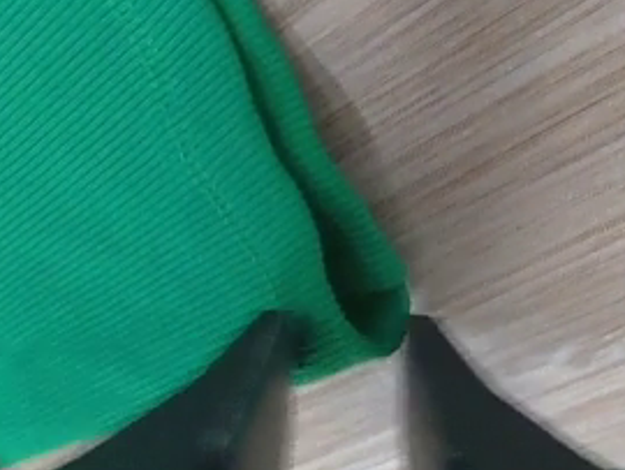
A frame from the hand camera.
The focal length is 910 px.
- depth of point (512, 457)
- 8.5cm
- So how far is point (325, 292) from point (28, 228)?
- 6.0cm
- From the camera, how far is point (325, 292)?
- 15.5cm
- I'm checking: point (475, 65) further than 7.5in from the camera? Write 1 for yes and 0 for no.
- 0
